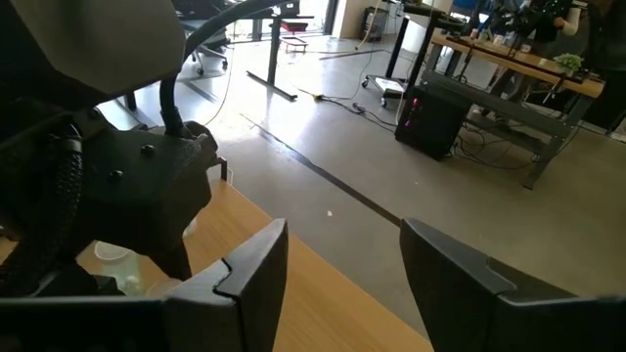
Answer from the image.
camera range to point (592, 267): 1.97 m
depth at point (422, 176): 2.38 m
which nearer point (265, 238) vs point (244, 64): point (265, 238)
